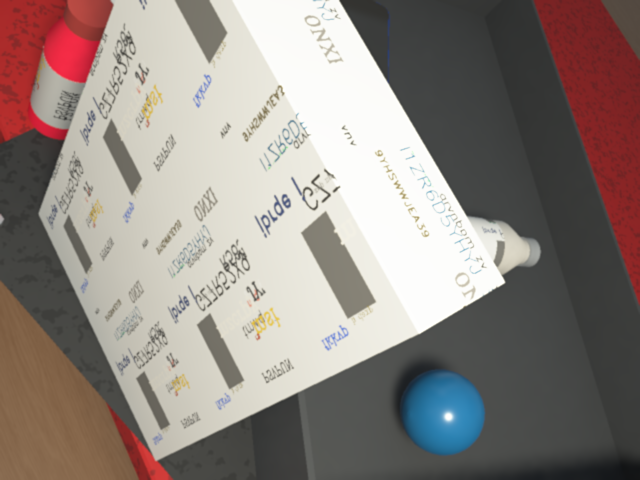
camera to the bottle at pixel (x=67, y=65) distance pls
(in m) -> about 0.424 m
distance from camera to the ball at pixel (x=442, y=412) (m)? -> about 0.491 m
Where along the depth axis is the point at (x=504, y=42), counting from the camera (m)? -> about 0.837 m
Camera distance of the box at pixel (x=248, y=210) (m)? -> about 0.263 m
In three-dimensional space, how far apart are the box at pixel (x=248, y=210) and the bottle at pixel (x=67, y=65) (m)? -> about 0.234 m
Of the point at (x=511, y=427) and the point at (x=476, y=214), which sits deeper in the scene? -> the point at (x=476, y=214)
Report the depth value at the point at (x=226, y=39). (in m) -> about 0.240 m
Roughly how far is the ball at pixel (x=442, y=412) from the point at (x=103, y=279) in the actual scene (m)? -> about 0.264 m
